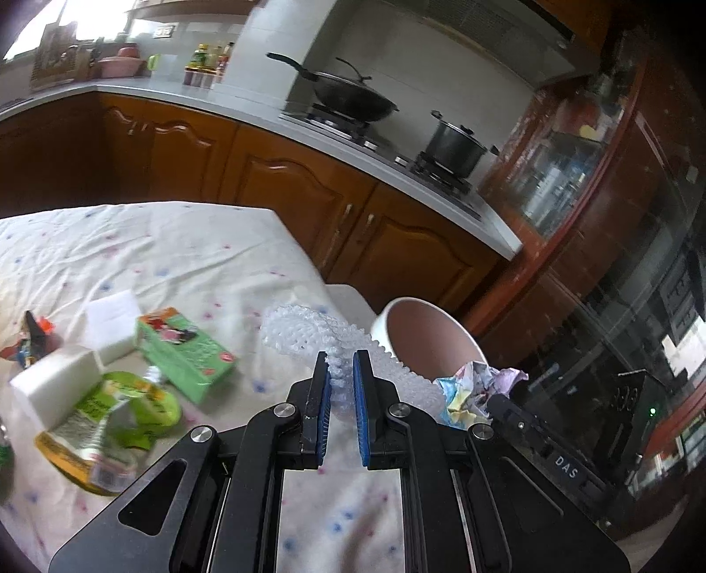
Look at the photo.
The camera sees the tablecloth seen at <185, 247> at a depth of 12.7 inches.
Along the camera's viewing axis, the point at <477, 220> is 29.9 inches out.
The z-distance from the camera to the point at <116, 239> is 10.7 inches.
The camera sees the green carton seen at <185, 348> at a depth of 7.4 inches.
